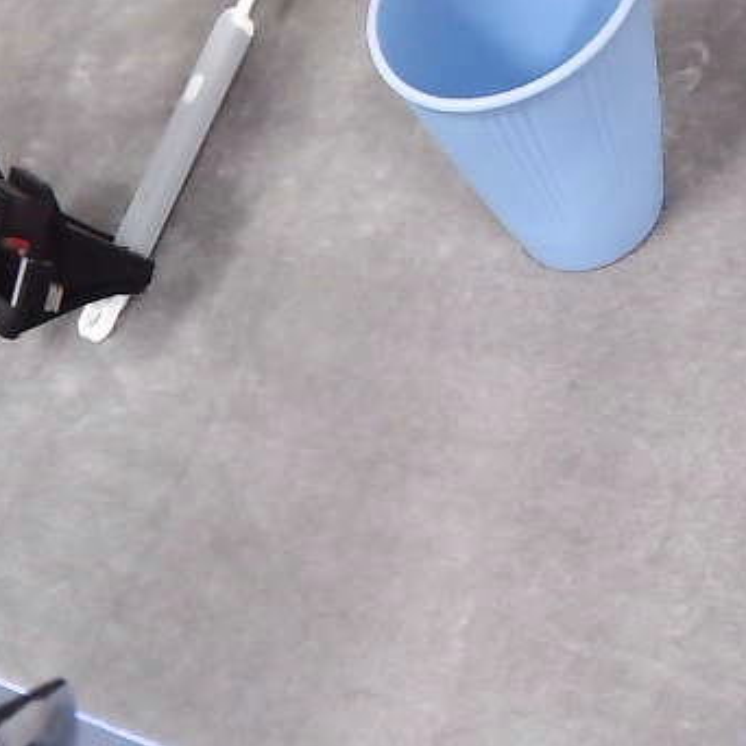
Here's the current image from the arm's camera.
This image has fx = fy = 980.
[request] Would the brush located at column 177, row 149 come within reach after the fingertips travel 20 centimetres straight toward it? True or false?
[reply] false
[request] does moving the brush located at column 177, row 149 to the cup located at column 535, row 116 mean bringing it closer to the camera or farther from the camera?
[reply] closer
[request] Seen from the wrist camera, is moving the cup located at column 535, row 116 toward the brush located at column 177, row 149 a move to the right or to the left?
[reply] left
